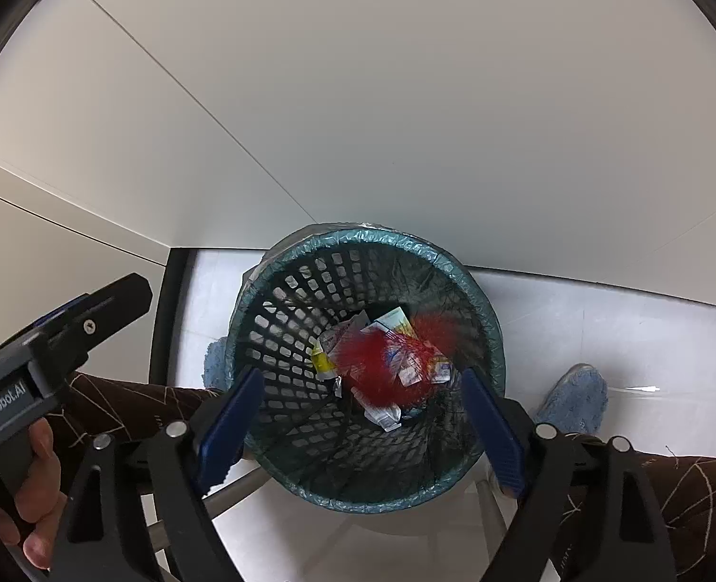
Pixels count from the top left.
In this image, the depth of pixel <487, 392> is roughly 8.8 centimeters.
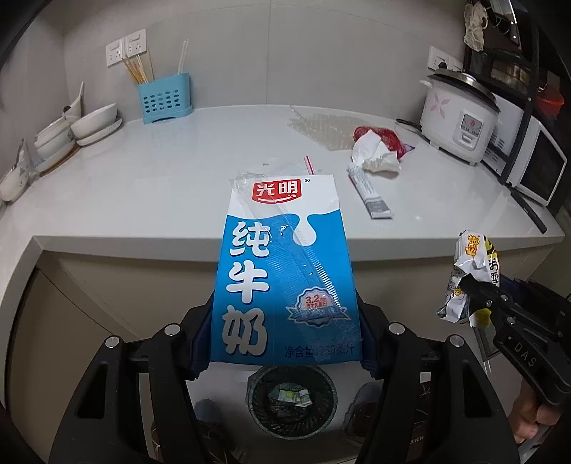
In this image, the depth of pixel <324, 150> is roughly 35.4 centimeters.
